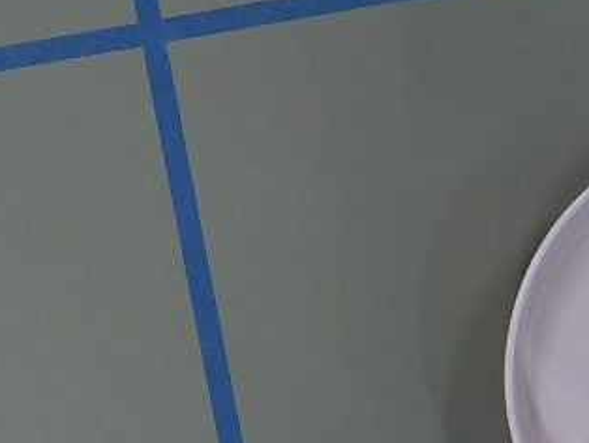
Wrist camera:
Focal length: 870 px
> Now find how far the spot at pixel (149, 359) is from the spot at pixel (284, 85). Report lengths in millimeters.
128 mm
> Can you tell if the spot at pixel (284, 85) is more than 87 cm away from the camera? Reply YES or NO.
NO
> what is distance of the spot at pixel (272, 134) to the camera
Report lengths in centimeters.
36.8 cm
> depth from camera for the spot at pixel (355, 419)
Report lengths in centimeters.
37.1 cm
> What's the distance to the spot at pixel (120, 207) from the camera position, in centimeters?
35.8 cm
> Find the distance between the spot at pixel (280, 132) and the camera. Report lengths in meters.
0.368 m
